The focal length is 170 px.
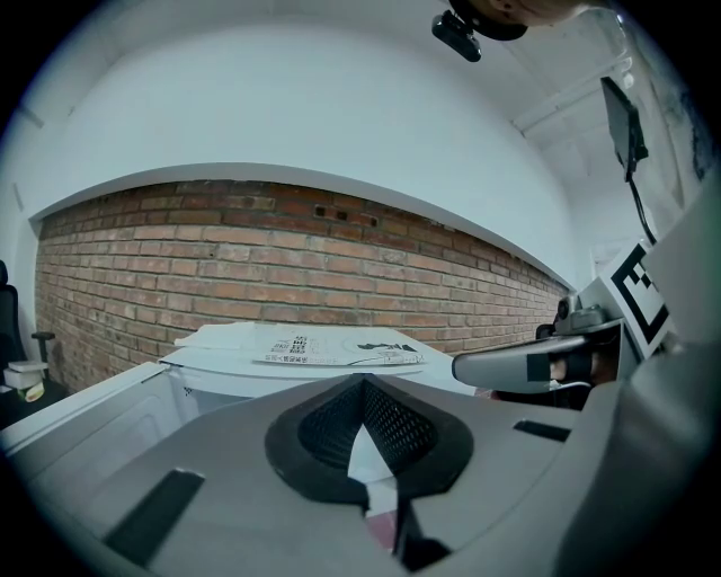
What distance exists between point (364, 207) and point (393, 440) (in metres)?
0.634

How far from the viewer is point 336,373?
0.194 m

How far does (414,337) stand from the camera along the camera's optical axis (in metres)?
0.653

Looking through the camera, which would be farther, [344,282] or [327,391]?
[344,282]

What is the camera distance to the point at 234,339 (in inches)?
9.17

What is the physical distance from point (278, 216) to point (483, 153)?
1.027 meters

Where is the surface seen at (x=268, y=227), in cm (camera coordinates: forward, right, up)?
(49.1, -29.6, 19.7)

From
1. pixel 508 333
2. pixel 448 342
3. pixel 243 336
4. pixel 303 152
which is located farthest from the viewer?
pixel 508 333

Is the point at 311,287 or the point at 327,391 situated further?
the point at 311,287

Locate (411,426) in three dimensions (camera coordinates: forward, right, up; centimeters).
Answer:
(6.2, 2.3, -6.2)

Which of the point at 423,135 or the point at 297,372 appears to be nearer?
the point at 297,372

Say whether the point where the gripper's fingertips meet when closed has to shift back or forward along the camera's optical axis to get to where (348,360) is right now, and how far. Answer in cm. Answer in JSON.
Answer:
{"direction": "forward", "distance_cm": 10.1}

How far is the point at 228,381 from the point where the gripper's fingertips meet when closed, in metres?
0.172

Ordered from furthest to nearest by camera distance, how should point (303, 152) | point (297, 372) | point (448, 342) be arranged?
point (448, 342) → point (303, 152) → point (297, 372)

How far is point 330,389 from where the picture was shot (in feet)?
0.288

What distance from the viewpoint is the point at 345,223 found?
56.6 centimetres

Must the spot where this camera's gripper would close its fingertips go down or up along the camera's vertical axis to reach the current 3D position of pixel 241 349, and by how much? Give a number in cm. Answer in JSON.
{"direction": "down", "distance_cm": 3.3}

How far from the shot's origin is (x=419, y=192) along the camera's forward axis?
0.505 m

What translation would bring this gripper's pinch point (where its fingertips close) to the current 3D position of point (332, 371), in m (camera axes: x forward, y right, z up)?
(0.087, -0.042, -0.050)

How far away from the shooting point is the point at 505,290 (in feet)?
2.843

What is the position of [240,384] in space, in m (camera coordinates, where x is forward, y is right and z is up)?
(0.154, -0.136, -0.110)

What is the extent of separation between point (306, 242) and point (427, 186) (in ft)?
1.493

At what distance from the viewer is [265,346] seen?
0.225m

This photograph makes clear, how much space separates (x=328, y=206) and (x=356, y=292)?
31.3 cm

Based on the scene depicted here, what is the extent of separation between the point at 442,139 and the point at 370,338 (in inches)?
32.72

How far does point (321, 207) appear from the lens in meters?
0.541

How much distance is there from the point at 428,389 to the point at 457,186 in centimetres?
75.1
